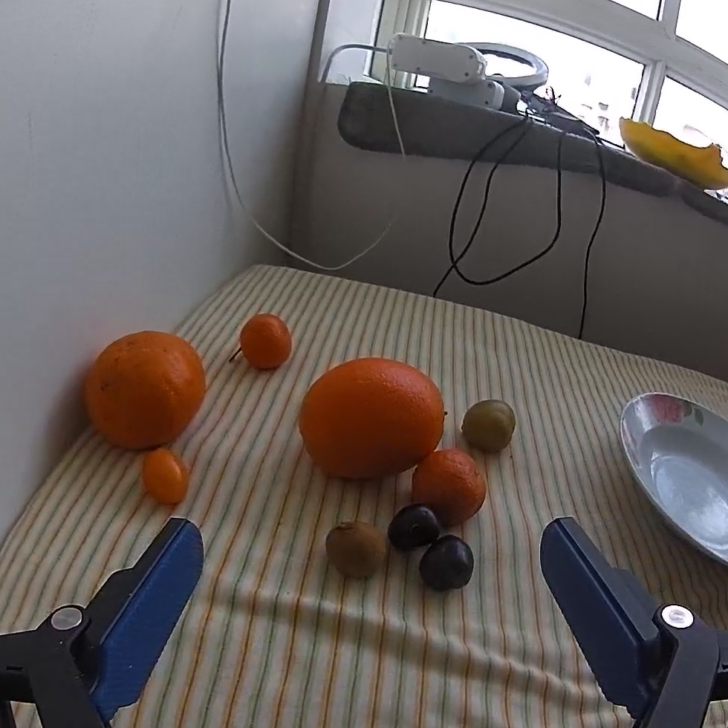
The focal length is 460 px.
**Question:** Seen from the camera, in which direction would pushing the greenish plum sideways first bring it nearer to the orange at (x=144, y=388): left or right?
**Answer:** left

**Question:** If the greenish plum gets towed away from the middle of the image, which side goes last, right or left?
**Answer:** left

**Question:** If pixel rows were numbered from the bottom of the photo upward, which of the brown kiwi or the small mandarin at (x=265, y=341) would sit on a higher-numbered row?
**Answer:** the small mandarin

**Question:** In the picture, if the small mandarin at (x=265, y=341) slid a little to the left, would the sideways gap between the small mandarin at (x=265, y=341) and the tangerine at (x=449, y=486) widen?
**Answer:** yes

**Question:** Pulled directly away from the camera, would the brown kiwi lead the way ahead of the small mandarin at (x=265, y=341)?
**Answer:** no

